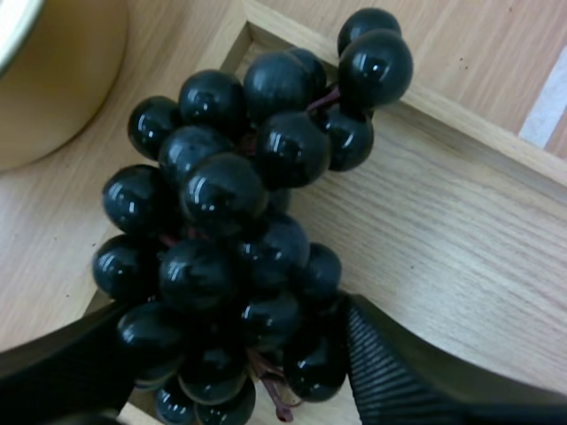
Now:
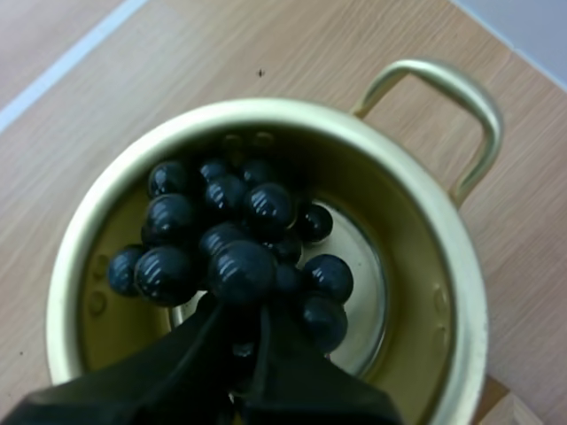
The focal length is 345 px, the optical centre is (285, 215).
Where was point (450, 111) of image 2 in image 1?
out of view
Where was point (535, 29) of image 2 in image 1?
out of view
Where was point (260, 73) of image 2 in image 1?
out of view
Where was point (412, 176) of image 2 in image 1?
out of view
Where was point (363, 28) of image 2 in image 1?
out of view
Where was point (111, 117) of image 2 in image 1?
out of view
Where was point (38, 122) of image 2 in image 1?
out of view
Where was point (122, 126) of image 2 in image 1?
out of view
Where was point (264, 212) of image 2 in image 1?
moved
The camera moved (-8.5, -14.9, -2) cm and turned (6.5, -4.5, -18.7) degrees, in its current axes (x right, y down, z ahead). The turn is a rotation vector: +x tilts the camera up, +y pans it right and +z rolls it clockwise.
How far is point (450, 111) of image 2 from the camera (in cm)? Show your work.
Match in image 1: out of view, so can't triangulate
Depth: about 20.4 cm
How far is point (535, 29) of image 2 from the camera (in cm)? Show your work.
Match in image 1: out of view, so can't triangulate
Depth: about 19.0 cm
